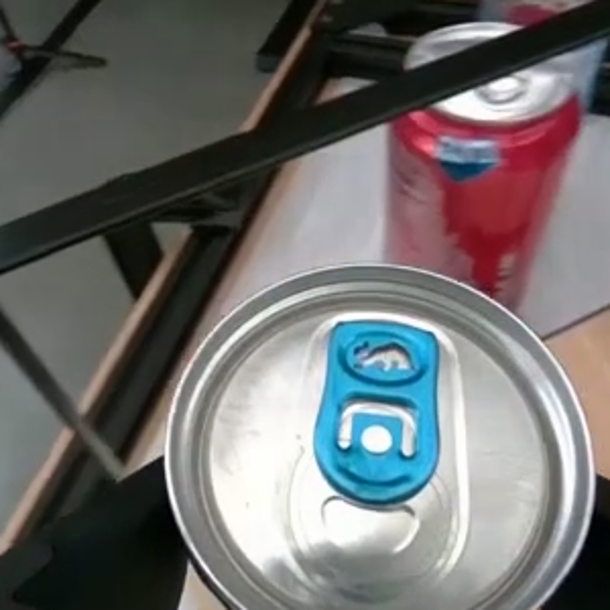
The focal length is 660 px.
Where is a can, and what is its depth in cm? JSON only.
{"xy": [379, 462], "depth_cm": 8.2}
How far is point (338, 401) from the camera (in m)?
0.086
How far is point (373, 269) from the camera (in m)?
0.094
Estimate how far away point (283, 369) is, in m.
0.091
